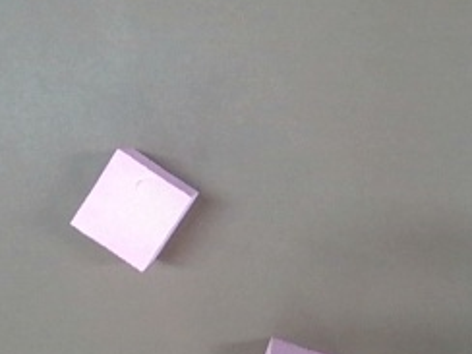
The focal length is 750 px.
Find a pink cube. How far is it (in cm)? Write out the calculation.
Position in the image: (136, 206)
Endpoints: (106, 249), (159, 168)
Apparent size = √((159 − 106)² + (249 − 168)²) = 97 px
Actual size ≈ 6.7 cm
Distance = focal length × actual size / apparent size = 750 × 6.7 / 97 = 51.8 cm
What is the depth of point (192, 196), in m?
0.516
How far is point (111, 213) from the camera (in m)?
0.516
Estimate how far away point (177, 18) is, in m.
0.559
